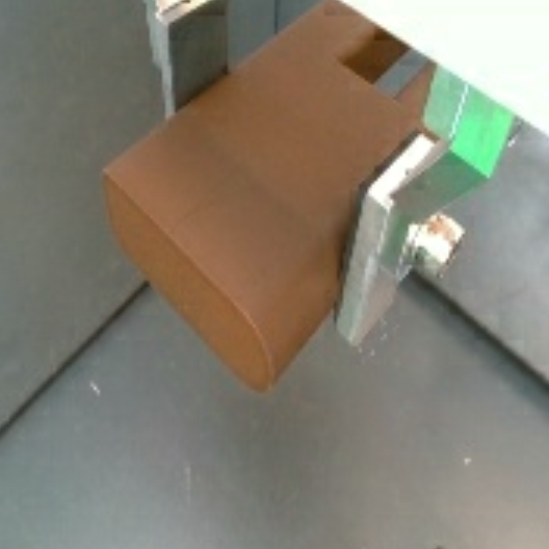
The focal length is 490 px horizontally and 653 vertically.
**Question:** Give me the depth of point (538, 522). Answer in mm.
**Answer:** The depth is 273 millimeters.

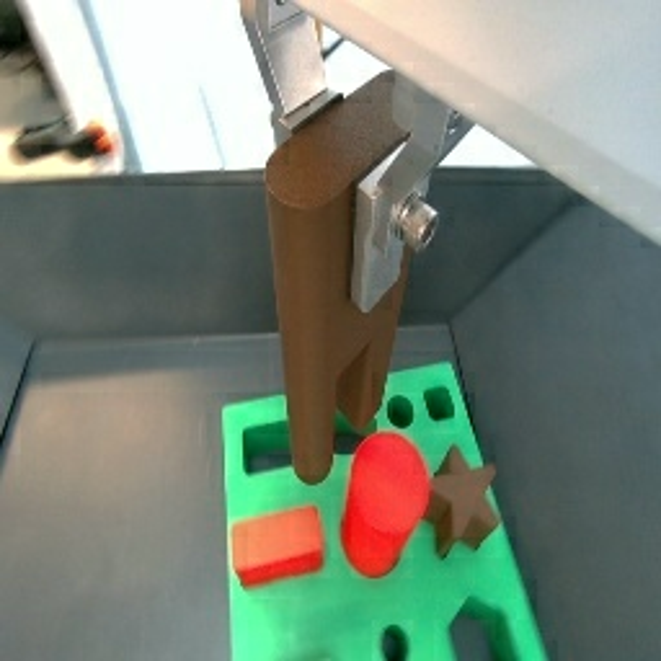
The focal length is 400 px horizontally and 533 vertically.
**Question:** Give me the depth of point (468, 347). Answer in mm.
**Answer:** The depth is 460 millimeters.

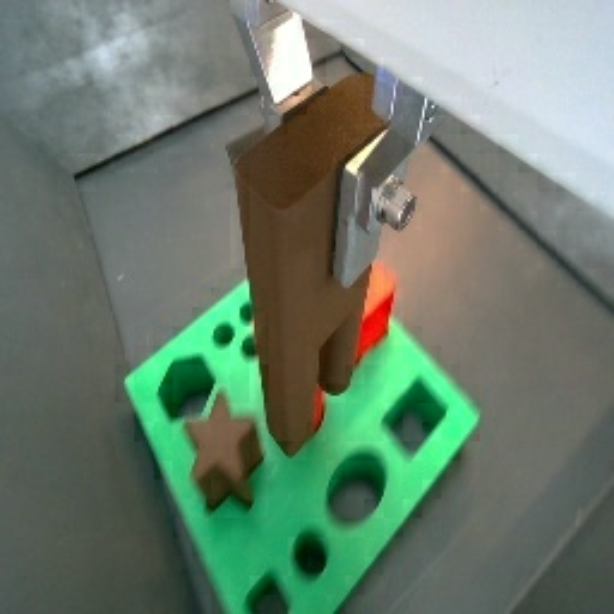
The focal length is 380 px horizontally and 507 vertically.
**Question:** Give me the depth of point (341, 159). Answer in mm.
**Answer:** The depth is 124 millimeters.

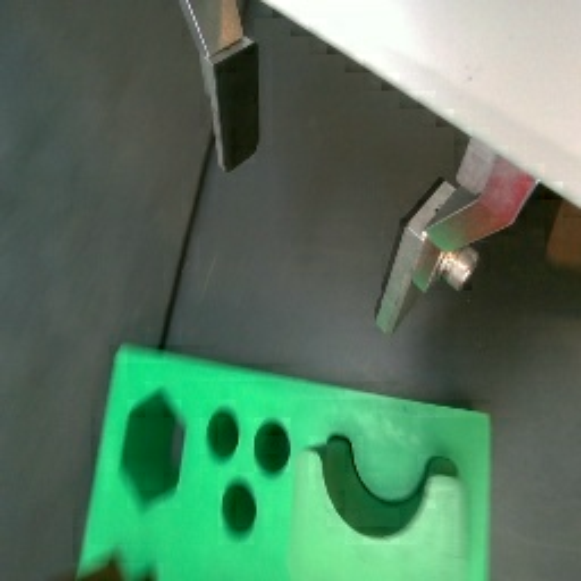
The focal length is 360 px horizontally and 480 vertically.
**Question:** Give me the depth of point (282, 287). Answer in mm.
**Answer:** The depth is 265 millimeters.

